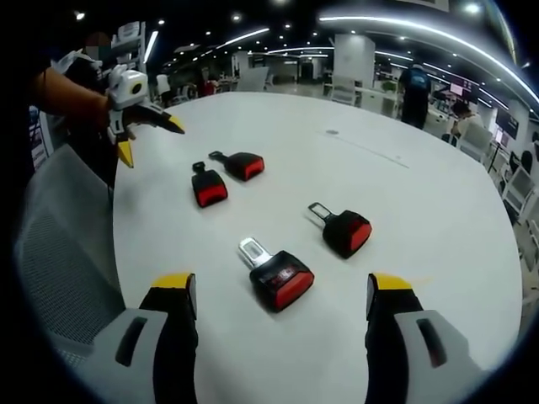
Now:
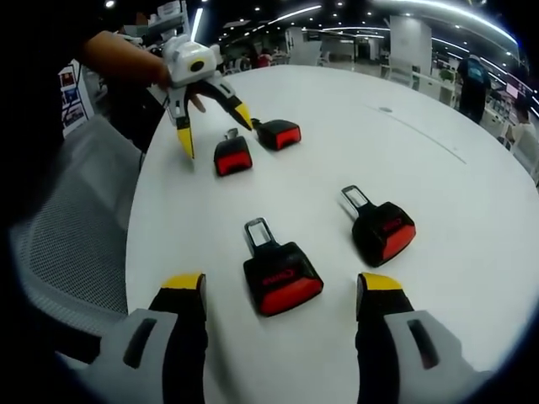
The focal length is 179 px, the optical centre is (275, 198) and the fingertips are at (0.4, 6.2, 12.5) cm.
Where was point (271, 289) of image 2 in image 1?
[279, 286]
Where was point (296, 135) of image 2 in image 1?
[260, 165]
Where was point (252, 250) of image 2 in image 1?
[247, 264]
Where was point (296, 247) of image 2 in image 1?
[286, 253]
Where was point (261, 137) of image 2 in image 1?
[229, 169]
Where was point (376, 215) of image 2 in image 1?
[339, 220]
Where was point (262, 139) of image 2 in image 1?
[230, 171]
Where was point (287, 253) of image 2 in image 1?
[281, 259]
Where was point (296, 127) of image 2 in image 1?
[260, 158]
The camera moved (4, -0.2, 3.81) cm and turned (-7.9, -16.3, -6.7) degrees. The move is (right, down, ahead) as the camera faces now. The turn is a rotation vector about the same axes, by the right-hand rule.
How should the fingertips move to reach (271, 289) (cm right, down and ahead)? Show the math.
Match in image 1: (279, 286)
Lens distortion: small
Without the rotation = (279, 286) rotated by (7.9, 16.3, 6.7) degrees = (321, 263)
Shift in x = 321 - 271 = 50 px
Pixels from centre = 321 - 275 = 46 px
Depth = (focal length · move right - pixels from centre · move ahead) / shift = (179 · 4 - 46 · 3.81) / 50 = (716 - 175.26) / 50 = 540.74 / 50 = 10.8 cm
Right of the camera ≈ -0.2 cm
Down from the camera ≈ 6.1 cm
From the fingertips = (right, down, depth) - fingertips = (-0.2, 6.1, 10.8) - (0.4, 6.2, 12.5) = (-0.6, -0.1, -1.7) cm
Would closing now pinch that exact spot? yes
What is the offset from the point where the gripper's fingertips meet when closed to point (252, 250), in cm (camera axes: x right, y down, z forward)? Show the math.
Match in image 1: (247, 264)
Lens distortion: small
Without the rotation = (247, 264) rotated by (7.9, 16.3, 6.7) degrees = (293, 236)
Shift in x = 293 - 252 = 41 px
Pixels from centre = 293 - 275 = 18 px
Depth = (focal length · move right - pixels from centre · move ahead) / shift = (179 · 4 - 18 · 3.81) / 41 = (716 - 68.58) / 41 = 647.42 / 41 = 15.8 cm
Right of the camera ≈ -2.1 cm
Down from the camera ≈ 4.8 cm
From the fingertips = (right, down, depth) - fingertips = (-2.1, 4.8, 15.8) - (0.4, 6.2, 12.5) = (-2.5, -1.4, 3.3) cm
Would closing now pinch that exact spot? no
